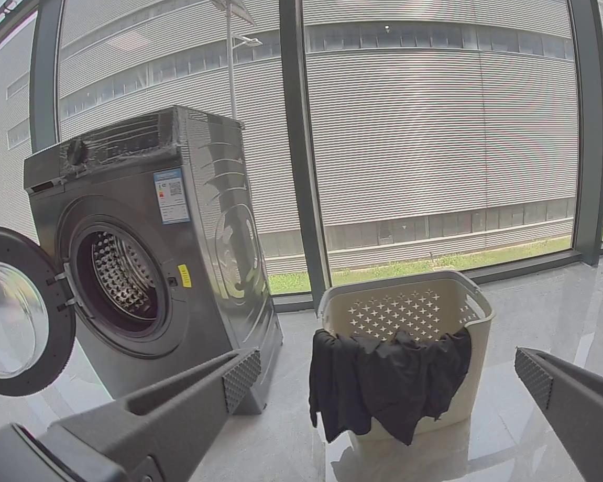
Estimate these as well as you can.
If I'm looking through this camera, how far away is pixel 490,344?
=> ~78 cm
Checking: how far is pixel 435,32 from my camera right now?
=> ~86 cm
Estimate how far from the lens pixel 377,4 is.
=> ~86 cm
Judging by depth only, is pixel 439,111 nearer to the viewer than pixel 234,163? Return a boolean.
=> False
Estimate the distance from the camera to pixel 399,61.
=> ~94 cm
For this image, determine the depth of pixel 396,126.
=> ~103 cm
how far pixel 396,126 from pixel 377,4
=> ~54 cm
